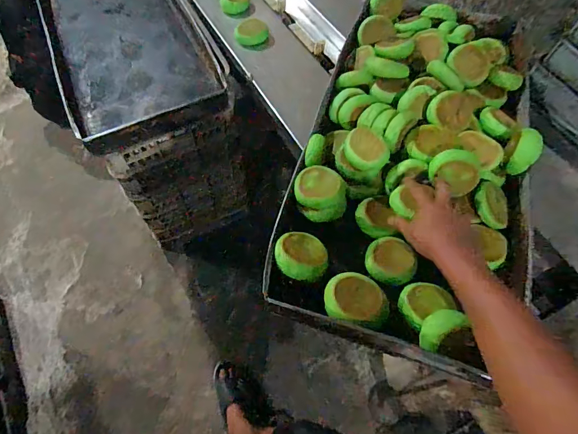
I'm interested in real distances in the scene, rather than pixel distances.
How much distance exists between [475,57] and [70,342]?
1.60 m

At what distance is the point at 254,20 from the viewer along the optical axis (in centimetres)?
91.4

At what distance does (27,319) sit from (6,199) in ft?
2.07

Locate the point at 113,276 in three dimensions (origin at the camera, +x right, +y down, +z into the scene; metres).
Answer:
(-0.733, 0.246, 1.547)

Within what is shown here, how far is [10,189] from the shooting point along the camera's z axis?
1.73 m

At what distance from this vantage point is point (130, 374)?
1.41 meters

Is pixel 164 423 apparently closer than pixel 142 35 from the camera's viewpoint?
No

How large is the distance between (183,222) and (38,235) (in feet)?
2.52

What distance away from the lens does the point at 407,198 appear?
635 mm

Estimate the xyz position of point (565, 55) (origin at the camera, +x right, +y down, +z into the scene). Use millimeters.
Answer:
(530, -314, 758)

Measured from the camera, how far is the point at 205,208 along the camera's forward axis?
1.41 meters

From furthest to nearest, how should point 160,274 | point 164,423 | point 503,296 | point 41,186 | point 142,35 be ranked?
point 41,186 → point 160,274 → point 164,423 → point 142,35 → point 503,296

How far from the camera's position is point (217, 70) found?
2.907 feet

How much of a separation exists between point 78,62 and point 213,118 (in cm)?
39.8

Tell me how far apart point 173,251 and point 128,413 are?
593 mm

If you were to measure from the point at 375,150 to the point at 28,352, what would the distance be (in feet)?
4.92

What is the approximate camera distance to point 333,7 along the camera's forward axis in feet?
4.49

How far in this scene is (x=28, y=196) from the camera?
5.668ft

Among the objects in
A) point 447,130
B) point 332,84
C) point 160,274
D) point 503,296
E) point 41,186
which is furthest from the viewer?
point 41,186

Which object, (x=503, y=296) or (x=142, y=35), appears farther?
(x=142, y=35)

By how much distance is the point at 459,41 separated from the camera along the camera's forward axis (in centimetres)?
84.7

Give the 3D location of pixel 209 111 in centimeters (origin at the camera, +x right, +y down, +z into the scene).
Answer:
(-24.2, -32.0, 110.5)
